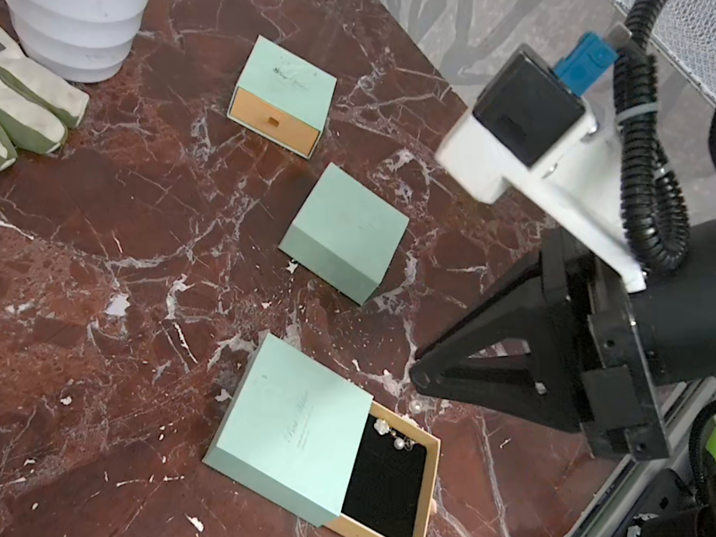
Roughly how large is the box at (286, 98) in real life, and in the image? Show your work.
Real size ≈ 9.1 cm
Edge pixels: (241, 75), (326, 119)
Apparent size = sqrt((326 - 241)^2 + (119 - 75)^2) = 96 px
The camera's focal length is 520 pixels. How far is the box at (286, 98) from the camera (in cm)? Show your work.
Depth = focal length * real size / apparent size = 520 * 9.1 / 96 = 49.3 cm
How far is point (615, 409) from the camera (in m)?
0.198
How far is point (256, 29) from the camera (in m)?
0.612
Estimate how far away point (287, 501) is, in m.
0.353
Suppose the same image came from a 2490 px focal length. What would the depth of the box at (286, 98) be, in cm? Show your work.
Depth = focal length * real size / apparent size = 2490 * 9.1 / 96 = 236.0 cm
